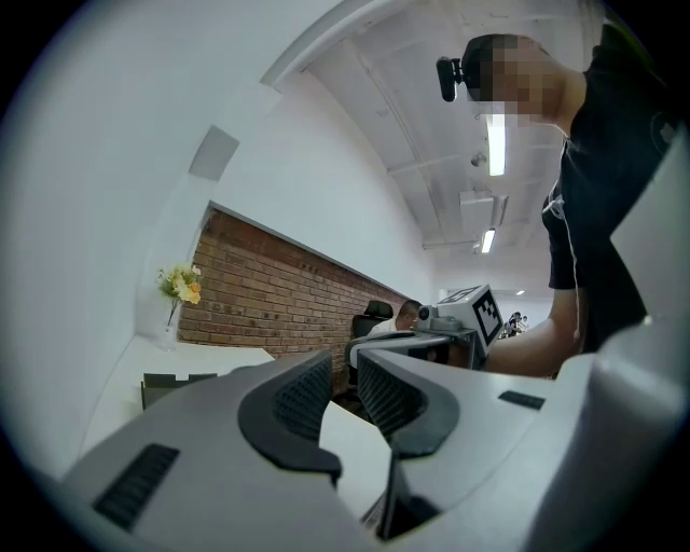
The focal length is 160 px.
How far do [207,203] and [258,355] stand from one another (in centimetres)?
72.3

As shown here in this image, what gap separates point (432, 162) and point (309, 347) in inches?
98.12

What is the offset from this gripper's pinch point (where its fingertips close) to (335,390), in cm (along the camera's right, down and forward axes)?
(-9.0, 113.8, 134.7)

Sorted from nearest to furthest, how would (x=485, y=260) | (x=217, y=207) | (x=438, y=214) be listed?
(x=217, y=207) → (x=438, y=214) → (x=485, y=260)

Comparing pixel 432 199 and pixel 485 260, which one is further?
pixel 485 260

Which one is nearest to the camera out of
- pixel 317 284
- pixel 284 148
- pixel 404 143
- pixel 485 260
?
pixel 284 148

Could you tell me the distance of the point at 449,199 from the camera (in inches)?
95.18

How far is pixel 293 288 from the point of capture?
3.630 ft

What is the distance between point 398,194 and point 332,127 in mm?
1490

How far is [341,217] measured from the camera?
51.19 inches

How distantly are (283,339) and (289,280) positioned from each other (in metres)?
0.404

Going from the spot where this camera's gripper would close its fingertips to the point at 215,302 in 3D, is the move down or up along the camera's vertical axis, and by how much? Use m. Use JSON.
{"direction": "down", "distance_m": 0.093}

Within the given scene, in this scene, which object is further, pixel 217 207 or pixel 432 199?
pixel 432 199

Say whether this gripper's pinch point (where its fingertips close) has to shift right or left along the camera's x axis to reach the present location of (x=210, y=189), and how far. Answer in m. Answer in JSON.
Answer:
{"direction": "left", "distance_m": 0.592}

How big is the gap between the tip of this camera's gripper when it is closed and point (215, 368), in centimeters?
61.2

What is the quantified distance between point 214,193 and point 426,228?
3.547m

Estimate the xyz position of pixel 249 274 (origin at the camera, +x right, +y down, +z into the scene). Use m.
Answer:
(-0.548, -0.002, 0.869)

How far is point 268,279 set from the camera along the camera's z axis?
964 millimetres

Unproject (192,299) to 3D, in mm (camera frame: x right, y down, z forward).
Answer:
(-505, 82, 424)

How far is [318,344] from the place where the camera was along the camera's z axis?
1.282m

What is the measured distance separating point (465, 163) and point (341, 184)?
1892 millimetres

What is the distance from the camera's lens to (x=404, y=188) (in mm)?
2296

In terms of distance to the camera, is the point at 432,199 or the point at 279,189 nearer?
the point at 279,189

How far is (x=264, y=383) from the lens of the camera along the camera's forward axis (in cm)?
5.6

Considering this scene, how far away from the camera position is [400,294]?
250.5cm

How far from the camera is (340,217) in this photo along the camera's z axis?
129.4cm

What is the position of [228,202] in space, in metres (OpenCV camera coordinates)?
(-0.561, -0.353, 0.653)
